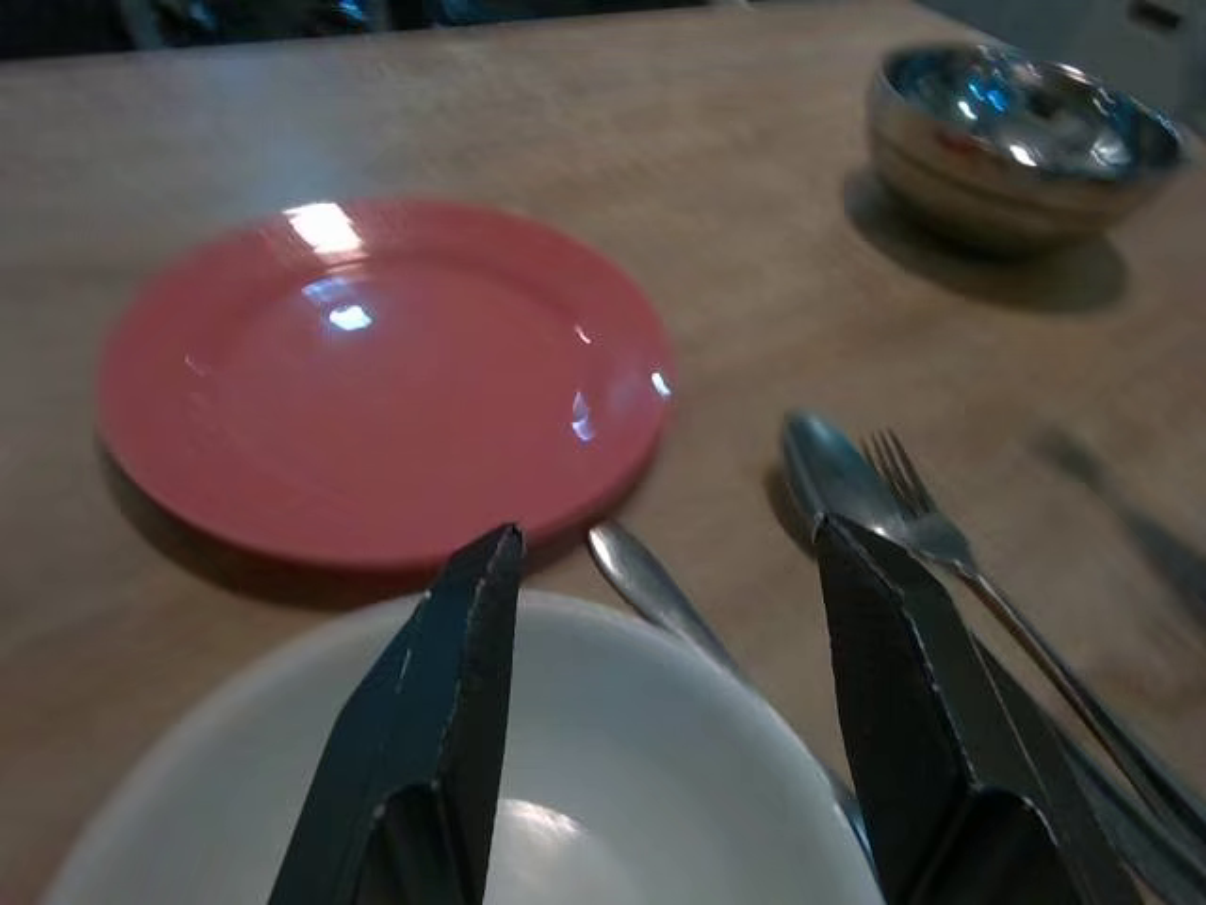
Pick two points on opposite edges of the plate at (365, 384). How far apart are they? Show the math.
Physical size ~ 18.8 cm
Edges: (100, 384), (669, 384)
Apparent size = 669 - 100 = 569 px
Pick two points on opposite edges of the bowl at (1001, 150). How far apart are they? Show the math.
Physical size ~ 13.7 cm
Edges: (868, 112), (1154, 195)
Apparent size = sqrt((1154 - 868)**2 + (195 - 112)**2) = 298 px
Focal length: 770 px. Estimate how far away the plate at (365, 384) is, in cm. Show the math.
Depth = focal length * physical size / apparent size = 770 * 18.8 / 569 = 25.4 cm
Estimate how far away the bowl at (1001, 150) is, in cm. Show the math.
Depth = focal length * physical size / apparent size = 770 * 13.7 / 298 = 35.4 cm
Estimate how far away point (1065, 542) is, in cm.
26.6
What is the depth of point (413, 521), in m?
0.232
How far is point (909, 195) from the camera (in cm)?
40.5
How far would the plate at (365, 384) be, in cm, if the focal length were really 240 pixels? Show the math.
Depth = focal length * physical size / apparent size = 240 * 18.8 / 569 = 7.9 cm
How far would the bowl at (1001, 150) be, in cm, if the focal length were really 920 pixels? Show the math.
Depth = focal length * physical size / apparent size = 920 * 13.7 / 298 = 42.3 cm
